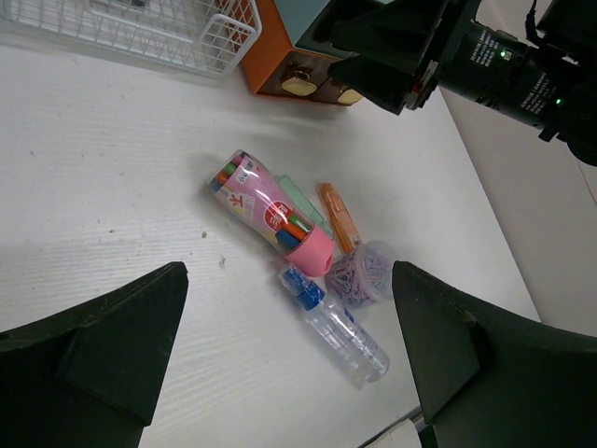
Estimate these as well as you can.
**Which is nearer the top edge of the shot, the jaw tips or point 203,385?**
The jaw tips

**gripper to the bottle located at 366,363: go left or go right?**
Right

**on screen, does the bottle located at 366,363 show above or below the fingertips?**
Below

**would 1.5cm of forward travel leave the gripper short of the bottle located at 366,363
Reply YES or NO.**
YES

